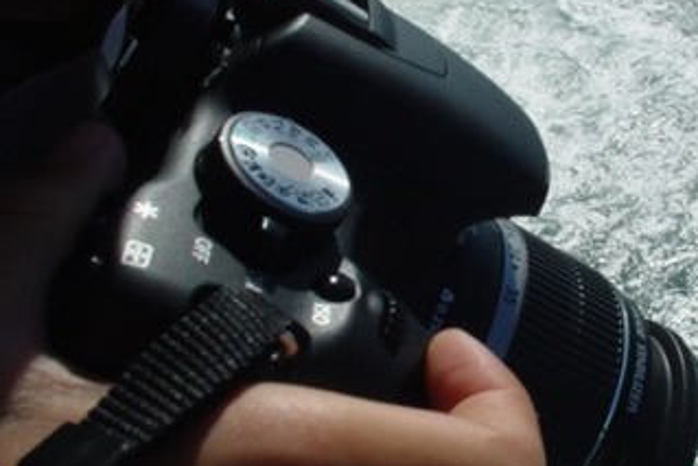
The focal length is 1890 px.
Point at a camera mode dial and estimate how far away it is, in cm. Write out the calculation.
Position in the image: (272, 189)
Endpoints: (219, 136), (329, 241)
Size in pixels = √((329 - 219)² + (241 - 136)²) = 152 px
Physical size ≈ 2.3 cm
Depth = focal length × physical size / size in pixels = 1890 × 2.3 / 152 = 28.6 cm
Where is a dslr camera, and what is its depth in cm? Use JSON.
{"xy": [373, 233], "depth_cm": 32.3}
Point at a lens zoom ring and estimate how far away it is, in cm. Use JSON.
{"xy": [567, 357], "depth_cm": 36.1}
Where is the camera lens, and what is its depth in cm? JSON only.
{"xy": [578, 388], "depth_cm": 36.0}
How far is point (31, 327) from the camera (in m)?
0.266
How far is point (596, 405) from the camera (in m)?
0.363
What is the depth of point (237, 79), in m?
0.313
